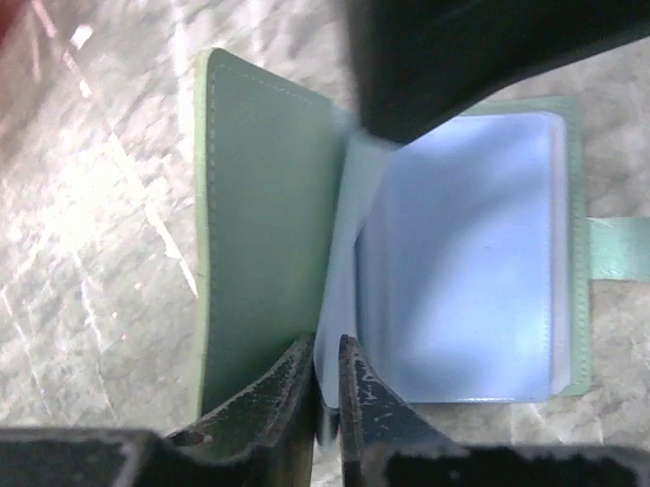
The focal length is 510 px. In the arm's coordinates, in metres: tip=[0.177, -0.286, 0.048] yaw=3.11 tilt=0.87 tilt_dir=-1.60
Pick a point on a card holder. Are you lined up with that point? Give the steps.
Card holder: pixel (425, 247)
Where the gripper would land if lowered vertically: (333, 331)
Gap right in the picture: about 0.032 m
Gap up in the picture: about 0.030 m
Picture right, in the arm's axes = (cos(yaw), sin(yaw)) = (cos(3.11), sin(3.11)) = (-1.000, 0.032)
Picture up, in the arm's axes = (-sin(yaw), cos(yaw)) = (-0.032, -1.000)
Move = gap right * picture right + gap up * picture up = 0.032 * (-1.000, 0.032) + 0.030 * (-0.032, -1.000) = (-0.033, -0.029) m
Goal = tip + move = (0.177, -0.286) + (-0.033, -0.029) = (0.144, -0.315) m
Length of the move = sqrt((-0.033)^2 + (-0.029)^2) = 0.044 m
Lined up (within 0.02 m)? 0.044 >= 0.02, so no
